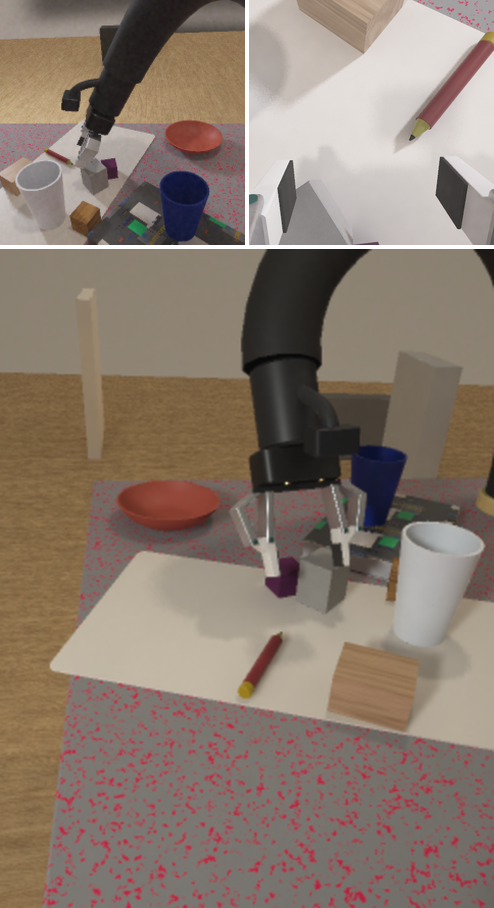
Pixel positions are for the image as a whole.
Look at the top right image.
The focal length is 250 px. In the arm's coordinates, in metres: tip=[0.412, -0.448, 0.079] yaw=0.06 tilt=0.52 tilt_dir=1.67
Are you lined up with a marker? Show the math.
Marker: at (455, 83)
Where the gripper would land: (360, 178)
Offset right in the image ≈ 0.064 m
Offset up in the image ≈ 0.059 m
Image right, in the arm's axes = (cos(yaw), sin(yaw)) = (cos(0.06), sin(0.06)) = (0.998, 0.060)
Image up, in the arm's axes = (-sin(yaw), cos(yaw)) = (-0.060, 0.998)
Move = offset right × image right + offset up × image up = 0.064 × (0.998, 0.060) + 0.059 × (-0.060, 0.998) = (0.060, 0.063) m
Goal = tip + move = (0.412, -0.448) + (0.060, 0.063) = (0.472, -0.385) m
Distance to move = √(0.060² + 0.063²) = 0.087 m
Lined up (within 0.02 m)? 0.087 ≥ 0.02, so no
